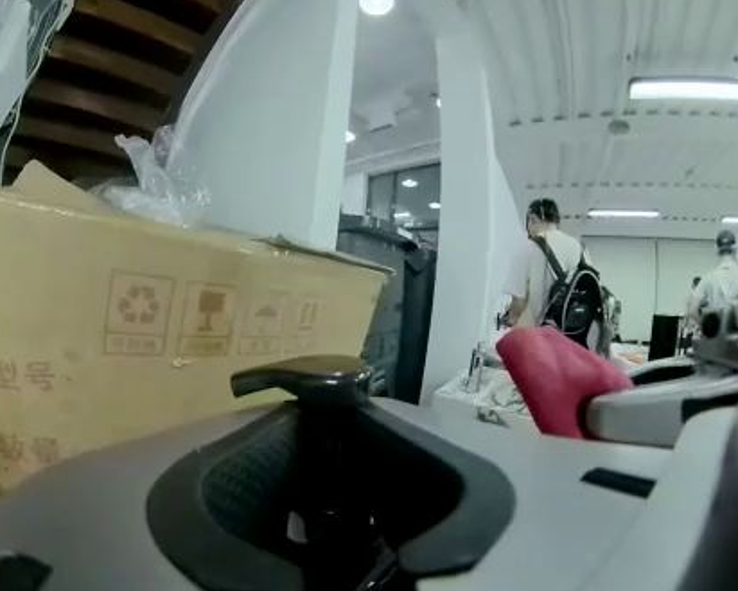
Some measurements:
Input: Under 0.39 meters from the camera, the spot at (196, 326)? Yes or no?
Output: yes
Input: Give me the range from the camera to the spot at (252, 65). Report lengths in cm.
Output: about 85.9 centimeters
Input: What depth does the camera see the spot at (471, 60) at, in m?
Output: about 1.177 meters
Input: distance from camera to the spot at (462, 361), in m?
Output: about 1.252 meters
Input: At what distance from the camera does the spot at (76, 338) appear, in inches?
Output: about 5.1 inches
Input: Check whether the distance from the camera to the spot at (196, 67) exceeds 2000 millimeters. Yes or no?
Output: no
